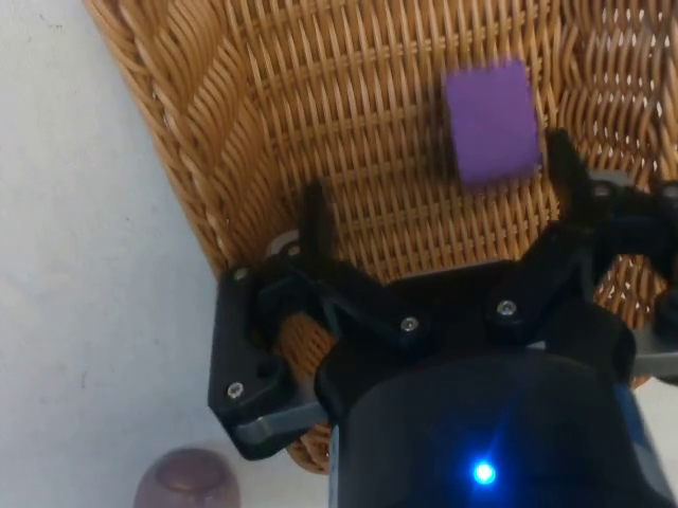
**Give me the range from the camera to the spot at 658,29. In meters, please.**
Roughly 0.222 m.

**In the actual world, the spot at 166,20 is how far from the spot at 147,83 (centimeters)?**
Just about 2.2 cm.

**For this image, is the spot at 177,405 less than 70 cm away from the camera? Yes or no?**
Yes

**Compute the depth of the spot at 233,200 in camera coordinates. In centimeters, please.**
That's 24.2 cm.

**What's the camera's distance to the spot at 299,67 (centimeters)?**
Approximately 25.7 cm.

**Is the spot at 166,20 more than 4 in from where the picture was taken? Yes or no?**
Yes

